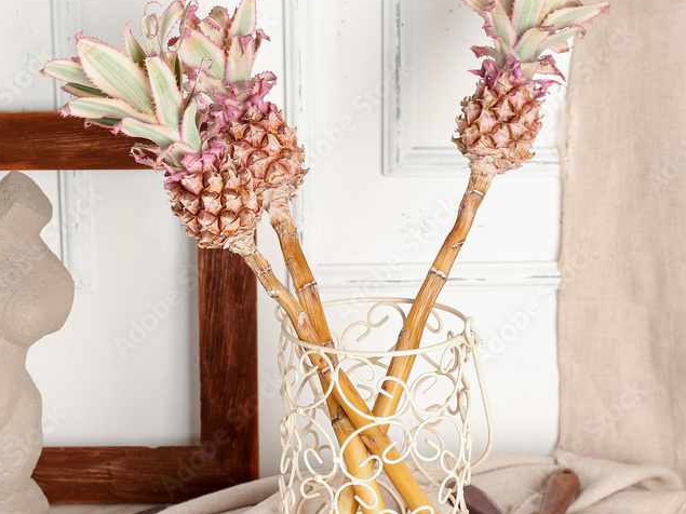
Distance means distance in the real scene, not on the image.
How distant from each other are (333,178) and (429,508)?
443 mm

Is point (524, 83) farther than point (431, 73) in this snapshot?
No

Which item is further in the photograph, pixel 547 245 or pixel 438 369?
pixel 547 245

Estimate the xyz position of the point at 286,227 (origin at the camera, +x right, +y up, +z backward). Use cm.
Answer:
(-5, 3, -77)

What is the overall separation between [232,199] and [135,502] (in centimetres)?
54

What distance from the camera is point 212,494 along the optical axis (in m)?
0.95

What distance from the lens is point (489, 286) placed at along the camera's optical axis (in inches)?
43.8

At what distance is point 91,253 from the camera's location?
1.06 meters

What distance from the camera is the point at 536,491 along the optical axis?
3.33ft

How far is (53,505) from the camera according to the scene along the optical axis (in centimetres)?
105

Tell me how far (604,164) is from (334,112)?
13.2 inches

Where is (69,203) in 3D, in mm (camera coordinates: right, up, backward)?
(-334, 66, -1045)

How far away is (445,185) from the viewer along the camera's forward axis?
3.57ft

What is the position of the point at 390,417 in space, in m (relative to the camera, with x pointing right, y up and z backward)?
(0.04, -0.14, -0.75)

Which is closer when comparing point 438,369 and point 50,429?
point 438,369

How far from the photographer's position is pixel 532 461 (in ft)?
3.53

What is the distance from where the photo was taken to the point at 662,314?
109 centimetres

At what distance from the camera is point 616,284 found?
43.6 inches

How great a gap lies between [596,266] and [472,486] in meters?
0.33

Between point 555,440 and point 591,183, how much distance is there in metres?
0.33

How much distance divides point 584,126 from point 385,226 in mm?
269
